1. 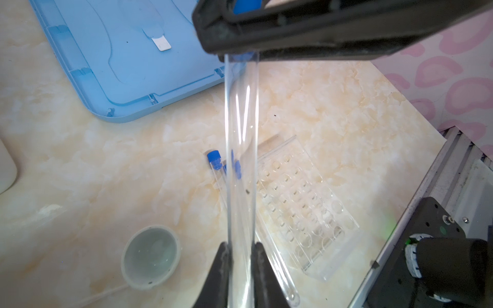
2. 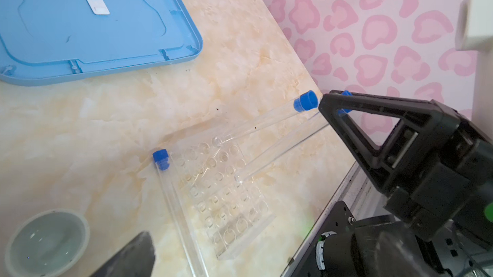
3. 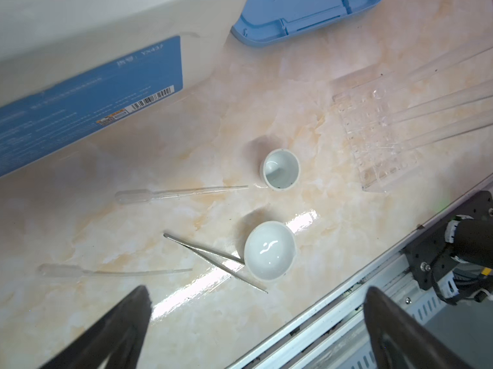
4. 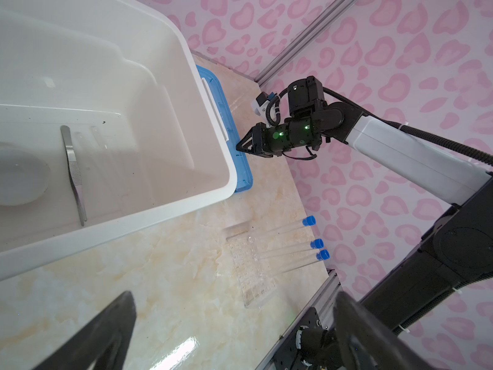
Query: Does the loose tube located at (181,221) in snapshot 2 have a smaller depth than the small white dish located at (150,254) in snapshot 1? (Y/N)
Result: N
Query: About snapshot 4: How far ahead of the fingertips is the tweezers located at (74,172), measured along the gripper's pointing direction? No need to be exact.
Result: 0.20 metres
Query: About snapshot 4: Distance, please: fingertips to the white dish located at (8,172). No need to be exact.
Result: 0.29 metres
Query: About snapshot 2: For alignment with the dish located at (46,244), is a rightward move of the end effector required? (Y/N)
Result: N
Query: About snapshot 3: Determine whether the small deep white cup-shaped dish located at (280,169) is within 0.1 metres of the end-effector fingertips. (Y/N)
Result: N
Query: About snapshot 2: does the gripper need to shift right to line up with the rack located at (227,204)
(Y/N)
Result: N
